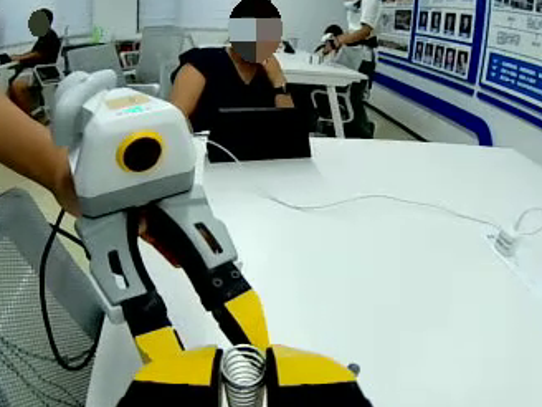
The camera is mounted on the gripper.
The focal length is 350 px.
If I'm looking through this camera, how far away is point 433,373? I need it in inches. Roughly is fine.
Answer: 12 inches.
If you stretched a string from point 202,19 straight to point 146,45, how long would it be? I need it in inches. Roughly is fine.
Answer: 57 inches.
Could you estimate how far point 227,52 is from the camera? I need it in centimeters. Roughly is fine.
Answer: 118 centimeters.
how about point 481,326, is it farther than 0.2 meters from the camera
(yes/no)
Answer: Yes.
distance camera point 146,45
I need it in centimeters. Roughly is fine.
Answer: 299 centimeters.
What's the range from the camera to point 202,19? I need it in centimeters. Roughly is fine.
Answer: 408 centimeters.
